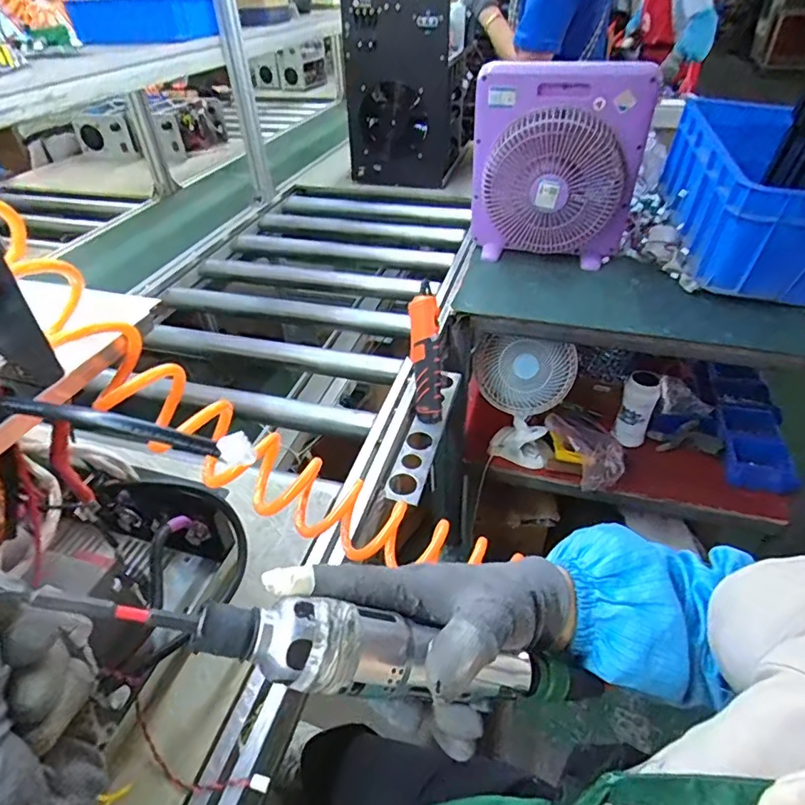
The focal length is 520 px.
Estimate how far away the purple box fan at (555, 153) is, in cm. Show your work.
Opposite edges: (581, 61), (583, 269)
Real size parallel to the image plane ≈ 40.1 cm
Apparent size = sqrt((583 - 581)^2 + (269 - 61)^2) = 208 px
Depth = focal length * real size / apparent size = 520 * 40.1 / 208 = 100.2 cm
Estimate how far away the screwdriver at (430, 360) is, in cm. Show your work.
Opposite edges: (422, 281), (439, 421)
Real size parallel to the image plane ≈ 21.9 cm
Apparent size = sqrt((439 - 422)^2 + (421 - 281)^2) = 141 px
Depth = focal length * real size / apparent size = 520 * 21.9 / 141 = 80.8 cm
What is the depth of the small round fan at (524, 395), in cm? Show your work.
Opposite edges: (526, 337), (527, 469)
Real size parallel to the image plane ≈ 29.6 cm
Apparent size = sqrt((527 - 526)^2 + (469 - 337)^2) = 132 px
Depth = focal length * real size / apparent size = 520 * 29.6 / 132 = 116.6 cm
